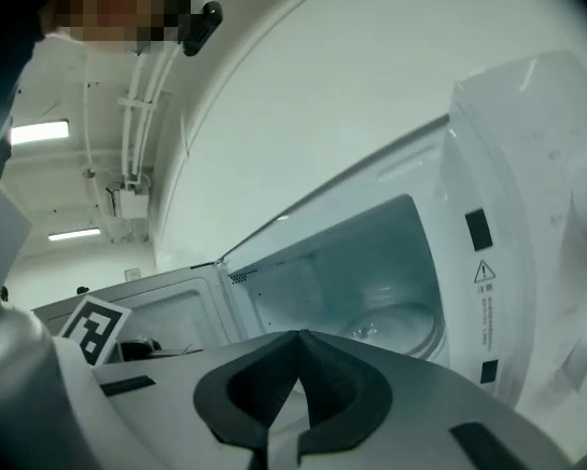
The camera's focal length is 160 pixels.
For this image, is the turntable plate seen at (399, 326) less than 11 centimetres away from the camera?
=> No
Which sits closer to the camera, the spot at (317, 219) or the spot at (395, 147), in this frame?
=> The spot at (395, 147) is closer.
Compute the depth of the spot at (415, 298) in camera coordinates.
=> It's about 24.7 centimetres away.
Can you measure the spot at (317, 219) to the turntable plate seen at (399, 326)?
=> Around 23.5 centimetres.
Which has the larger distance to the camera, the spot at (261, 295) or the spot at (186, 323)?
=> The spot at (261, 295) is farther.
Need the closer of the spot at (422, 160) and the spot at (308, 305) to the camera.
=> The spot at (422, 160) is nearer the lens.
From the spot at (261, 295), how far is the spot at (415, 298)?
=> My estimate is 29.9 centimetres.
